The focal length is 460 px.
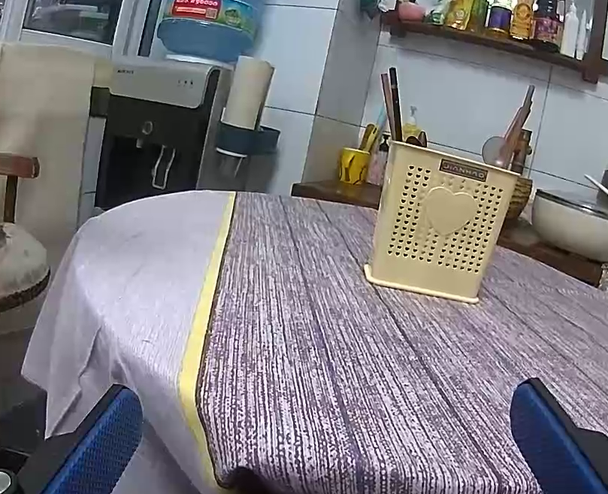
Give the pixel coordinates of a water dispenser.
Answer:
(167, 134)

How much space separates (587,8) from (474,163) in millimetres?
1236

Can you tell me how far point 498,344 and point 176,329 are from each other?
281 millimetres

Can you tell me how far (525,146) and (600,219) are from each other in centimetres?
44.8

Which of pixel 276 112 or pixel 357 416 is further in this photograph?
pixel 276 112

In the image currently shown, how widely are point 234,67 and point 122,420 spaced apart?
114.5 cm

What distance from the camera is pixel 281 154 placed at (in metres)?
1.23

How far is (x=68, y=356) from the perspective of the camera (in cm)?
33.9

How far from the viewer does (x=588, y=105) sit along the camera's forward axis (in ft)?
4.00

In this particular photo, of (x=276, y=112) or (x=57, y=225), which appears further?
(x=276, y=112)

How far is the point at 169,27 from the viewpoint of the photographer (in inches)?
40.56

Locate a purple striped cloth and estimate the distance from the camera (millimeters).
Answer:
[384,365], 317 millimeters

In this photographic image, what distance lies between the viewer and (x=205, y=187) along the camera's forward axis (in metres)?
1.07

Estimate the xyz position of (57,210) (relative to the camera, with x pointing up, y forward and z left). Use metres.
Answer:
(0.096, 1.060, 0.632)

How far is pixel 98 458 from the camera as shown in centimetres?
8.5

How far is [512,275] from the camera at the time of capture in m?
0.65

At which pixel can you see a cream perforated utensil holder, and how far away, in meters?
(444, 224), 0.470 meters

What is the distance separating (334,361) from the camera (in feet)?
1.02

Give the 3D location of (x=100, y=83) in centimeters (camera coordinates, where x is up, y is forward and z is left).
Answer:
(42.6, 106.7, 53.4)
